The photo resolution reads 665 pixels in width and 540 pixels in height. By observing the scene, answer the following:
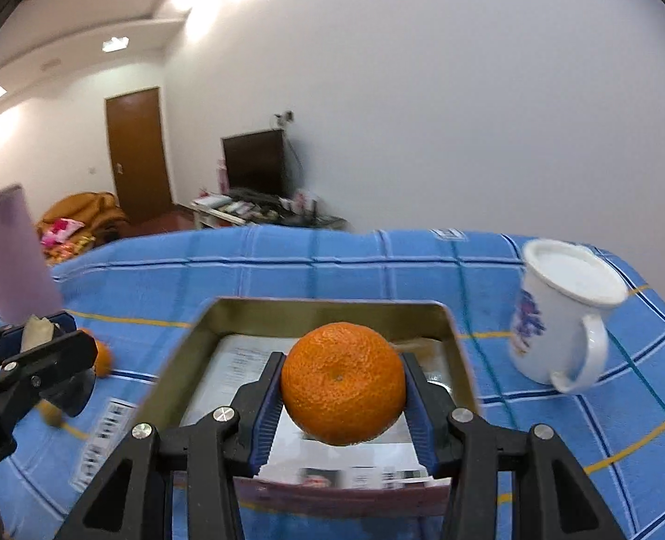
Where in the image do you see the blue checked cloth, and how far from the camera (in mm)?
[337,263], 299 mm

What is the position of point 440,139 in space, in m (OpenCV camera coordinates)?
(0.457, -0.565, 1.074)

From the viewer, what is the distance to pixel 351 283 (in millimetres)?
288

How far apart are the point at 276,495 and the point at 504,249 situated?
12.64 inches

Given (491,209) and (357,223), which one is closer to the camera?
(491,209)

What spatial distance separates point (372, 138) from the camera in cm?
131.4

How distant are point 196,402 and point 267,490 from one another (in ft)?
0.355

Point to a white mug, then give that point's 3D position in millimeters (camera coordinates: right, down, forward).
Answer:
(563,310), at (164, 26, 153)

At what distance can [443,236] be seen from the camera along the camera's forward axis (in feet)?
1.000

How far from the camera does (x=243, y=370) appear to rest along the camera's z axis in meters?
0.219

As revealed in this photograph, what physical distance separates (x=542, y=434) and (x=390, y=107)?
1.404 m

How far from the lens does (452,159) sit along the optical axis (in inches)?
42.19

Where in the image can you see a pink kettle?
[11,254]

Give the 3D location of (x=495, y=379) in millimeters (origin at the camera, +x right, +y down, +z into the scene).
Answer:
(133, 88, 194)

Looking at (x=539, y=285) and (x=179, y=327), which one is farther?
(x=179, y=327)

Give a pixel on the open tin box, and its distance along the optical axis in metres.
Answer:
(323, 307), 0.239 metres

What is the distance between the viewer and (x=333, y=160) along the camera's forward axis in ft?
5.047

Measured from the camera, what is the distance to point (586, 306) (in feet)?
0.453

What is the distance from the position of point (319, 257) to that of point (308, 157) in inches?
60.13

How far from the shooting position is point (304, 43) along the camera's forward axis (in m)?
1.328

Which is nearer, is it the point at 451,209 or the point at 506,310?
the point at 506,310
